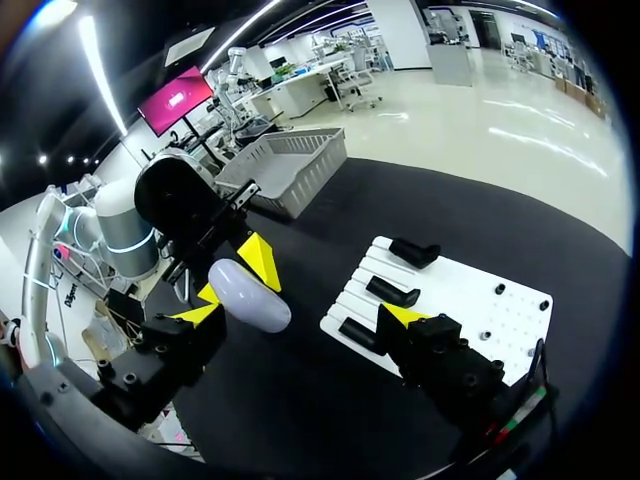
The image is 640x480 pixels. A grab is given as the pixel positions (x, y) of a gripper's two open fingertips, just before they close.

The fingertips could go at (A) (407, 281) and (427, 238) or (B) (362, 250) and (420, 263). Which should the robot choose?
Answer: A

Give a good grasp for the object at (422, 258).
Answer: [[406, 271], [419, 244]]

